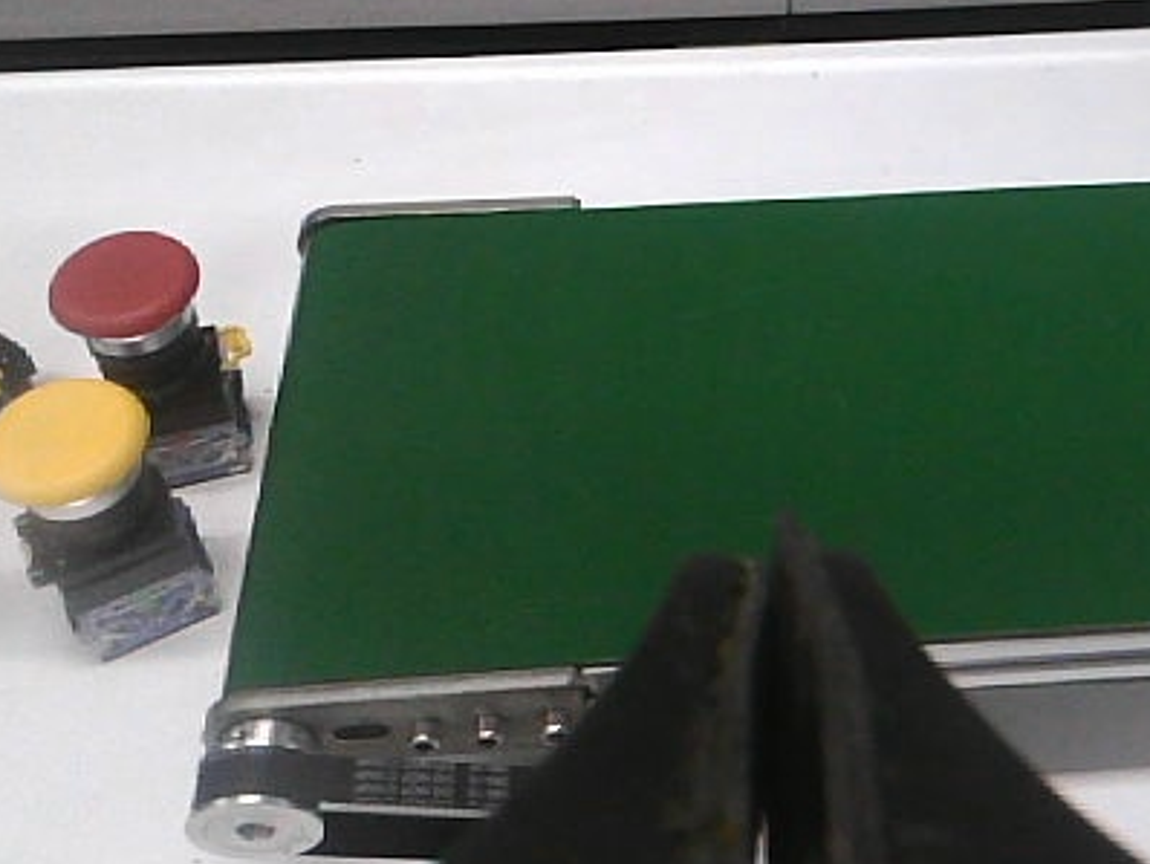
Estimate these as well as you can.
Moving the red button near (122, 284) away from the photo's centre by pushing: which side is the pusher on, left or right? Answer: right
Cutting away the image from the top down, is the yellow button near (65, 440) gone before the red button near (122, 284)? Answer: no
If the gripper ignored the item closer to the image's top edge, which of the yellow button near (65, 440) or the red button near (122, 284) would it pick? Answer: the yellow button
